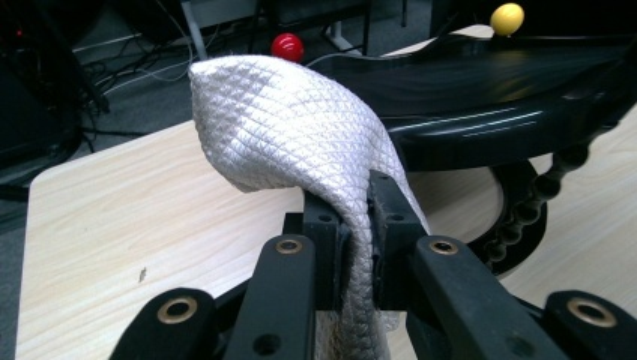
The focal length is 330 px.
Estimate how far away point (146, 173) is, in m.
0.413
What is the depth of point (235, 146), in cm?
10.1
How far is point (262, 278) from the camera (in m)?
0.062
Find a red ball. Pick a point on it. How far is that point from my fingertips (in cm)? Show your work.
Where the fingertips would meet: at (347, 199), depth: about 11.2 cm
Red ball: at (286, 48), depth: about 31.0 cm
Ahead = object depth - fingertip depth = 31.0 - 11.2 = 19.8 cm
Right of the fingertips: about -4.0 cm
Down from the fingertips: about -13.2 cm
Total distance = sqrt(ahead^2 + right^2 + down^2) = sqrt(19.8^2 + (-4.0)^2 + (-13.2)^2) = 24.1 cm
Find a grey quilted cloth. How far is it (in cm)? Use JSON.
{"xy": [290, 131], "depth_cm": 9.1}
